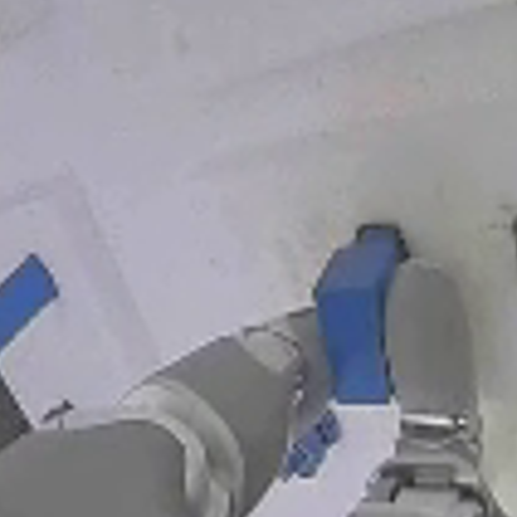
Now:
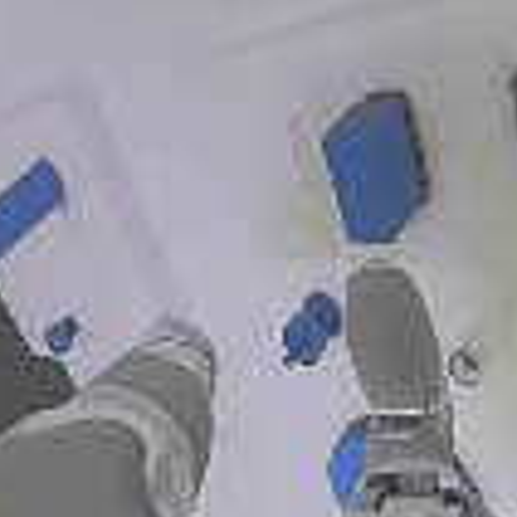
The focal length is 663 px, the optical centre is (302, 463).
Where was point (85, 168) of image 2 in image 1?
[76, 266]
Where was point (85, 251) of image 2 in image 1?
[80, 346]
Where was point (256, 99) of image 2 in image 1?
[245, 219]
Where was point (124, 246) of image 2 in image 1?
[117, 346]
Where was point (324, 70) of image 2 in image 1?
[314, 197]
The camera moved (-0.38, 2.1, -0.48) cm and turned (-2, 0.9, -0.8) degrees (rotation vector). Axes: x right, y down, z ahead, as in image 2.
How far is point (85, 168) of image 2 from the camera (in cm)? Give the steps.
In image 1: (76, 266)
Lens distortion: too large to triangulate
Depth ≈ 21.5 cm
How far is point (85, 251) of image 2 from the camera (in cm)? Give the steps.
In image 1: (80, 346)
Lens distortion: too large to triangulate
Depth ≈ 25.0 cm
